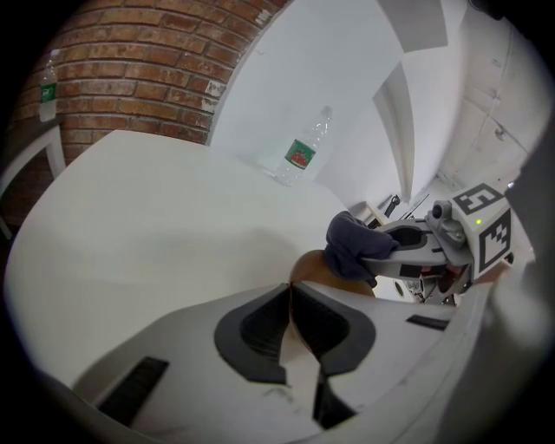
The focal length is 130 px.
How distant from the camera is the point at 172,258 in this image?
10.4 cm

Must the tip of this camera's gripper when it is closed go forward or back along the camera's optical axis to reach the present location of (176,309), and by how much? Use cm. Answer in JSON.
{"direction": "back", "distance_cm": 3.0}

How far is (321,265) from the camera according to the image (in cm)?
14.0

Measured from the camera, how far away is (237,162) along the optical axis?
31.0 cm

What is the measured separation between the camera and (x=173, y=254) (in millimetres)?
107

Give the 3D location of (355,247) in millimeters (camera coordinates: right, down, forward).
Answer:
(78, 31, 130)

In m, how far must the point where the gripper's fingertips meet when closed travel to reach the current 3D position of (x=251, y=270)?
0.059

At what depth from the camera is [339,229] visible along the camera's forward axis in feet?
0.468

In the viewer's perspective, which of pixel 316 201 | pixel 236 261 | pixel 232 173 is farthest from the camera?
pixel 316 201

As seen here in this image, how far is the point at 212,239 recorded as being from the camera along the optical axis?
14.3cm

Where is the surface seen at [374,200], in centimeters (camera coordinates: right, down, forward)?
(129.3, -26.2, 164.9)

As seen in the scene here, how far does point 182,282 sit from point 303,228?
0.218 m

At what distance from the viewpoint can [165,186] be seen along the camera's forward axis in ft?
0.483

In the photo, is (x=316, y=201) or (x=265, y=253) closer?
(x=265, y=253)

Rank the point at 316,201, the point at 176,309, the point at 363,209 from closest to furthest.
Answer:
the point at 176,309 → the point at 316,201 → the point at 363,209

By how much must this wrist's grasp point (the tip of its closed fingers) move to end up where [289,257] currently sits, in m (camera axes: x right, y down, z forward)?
(0.000, 0.004, 0.082)

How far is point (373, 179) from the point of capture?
1.194 m

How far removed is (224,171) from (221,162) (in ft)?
0.122

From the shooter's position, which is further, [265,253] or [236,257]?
[265,253]

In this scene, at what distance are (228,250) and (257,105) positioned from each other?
340 mm

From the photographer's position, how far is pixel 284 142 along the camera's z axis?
366 mm

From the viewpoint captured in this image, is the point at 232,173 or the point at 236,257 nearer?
the point at 236,257

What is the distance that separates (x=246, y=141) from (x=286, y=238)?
0.286 meters

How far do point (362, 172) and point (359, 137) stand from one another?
1.307ft

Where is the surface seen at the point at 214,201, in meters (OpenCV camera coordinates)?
(-0.105, -0.027, 0.185)

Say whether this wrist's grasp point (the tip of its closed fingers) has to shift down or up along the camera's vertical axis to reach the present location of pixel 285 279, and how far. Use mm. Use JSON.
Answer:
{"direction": "down", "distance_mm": 26}

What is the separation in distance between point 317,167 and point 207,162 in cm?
40.3
